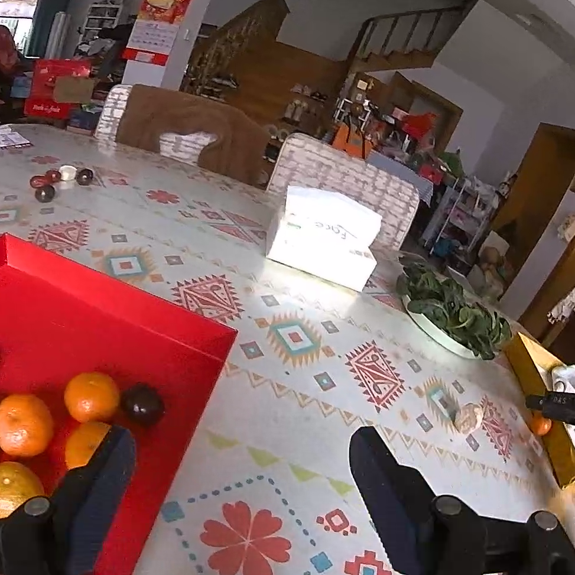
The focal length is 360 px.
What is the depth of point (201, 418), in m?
0.243
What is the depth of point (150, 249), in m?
0.387
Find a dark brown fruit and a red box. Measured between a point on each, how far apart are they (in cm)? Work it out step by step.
Dark brown fruit: pixel (141, 402), depth ~ 21.0 cm
Red box: pixel (39, 103), depth ~ 196.4 cm
Offset across the image ~ 226.7 cm
Depth offset = 196.4 - 21.0 = 175.4 cm
Total distance = sqrt(offset across the image**2 + depth offset**2) = sqrt(226.7**2 + 175.4**2) = 286.6 cm
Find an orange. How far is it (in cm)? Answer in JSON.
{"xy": [23, 426], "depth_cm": 16.1}
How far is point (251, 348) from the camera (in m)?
0.318
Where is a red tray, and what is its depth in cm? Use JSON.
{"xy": [45, 317], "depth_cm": 25.8}
